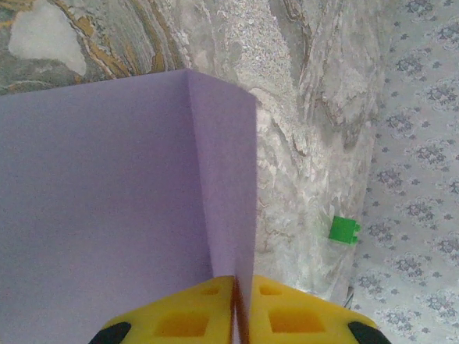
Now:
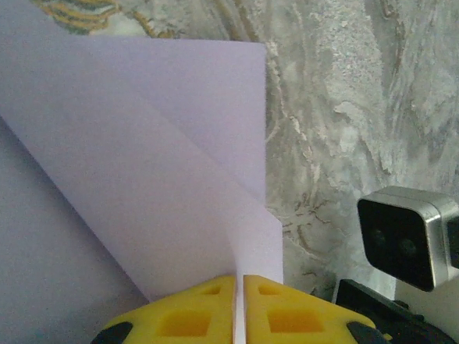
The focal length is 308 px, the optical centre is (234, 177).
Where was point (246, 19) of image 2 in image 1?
[157, 12]
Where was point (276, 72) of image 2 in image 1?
[188, 58]
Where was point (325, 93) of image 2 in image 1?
[236, 79]
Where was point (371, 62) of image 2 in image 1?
[280, 56]
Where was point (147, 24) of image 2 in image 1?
[68, 10]
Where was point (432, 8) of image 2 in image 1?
[336, 14]
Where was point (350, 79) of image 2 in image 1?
[259, 69]
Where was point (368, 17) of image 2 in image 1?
[274, 18]
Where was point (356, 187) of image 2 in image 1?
[271, 164]
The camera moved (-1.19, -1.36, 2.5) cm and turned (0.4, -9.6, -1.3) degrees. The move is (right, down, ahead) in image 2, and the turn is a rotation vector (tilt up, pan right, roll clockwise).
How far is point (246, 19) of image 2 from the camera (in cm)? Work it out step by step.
Same point in image 1: (157, 12)
Lens distortion: small
Corrected for the turn = (157, 12) rotated by (-0.4, 9.6, 1.3) degrees = (214, 18)
Parallax in x = 214 − 246 = -32 px
Pixels from centre = 214 − 234 = -20 px
Depth = (focal length × move right − pixels from centre × move ahead) ÷ parallax = (308 × (-1.19) − (-20) × 2.5) ÷ (-32) = (-366.52 − (-50)) ÷ (-32) = -316.52 ÷ (-32) = 9.9 cm
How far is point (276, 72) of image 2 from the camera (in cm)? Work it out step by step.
Same point in image 1: (188, 58)
Lens distortion: small
Corrected for the turn = (188, 58) rotated by (-0.4, 9.6, 1.3) degrees = (243, 61)
Parallax in x = 243 − 276 = -33 px
Pixels from centre = 243 − 234 = 9 px
Depth = (focal length × move right − pixels from centre × move ahead) ÷ parallax = (308 × (-1.19) − 9 × 2.5) ÷ (-33) = (-366.52 − 22.5) ÷ (-33) = -389.02 ÷ (-33) = 11.8 cm
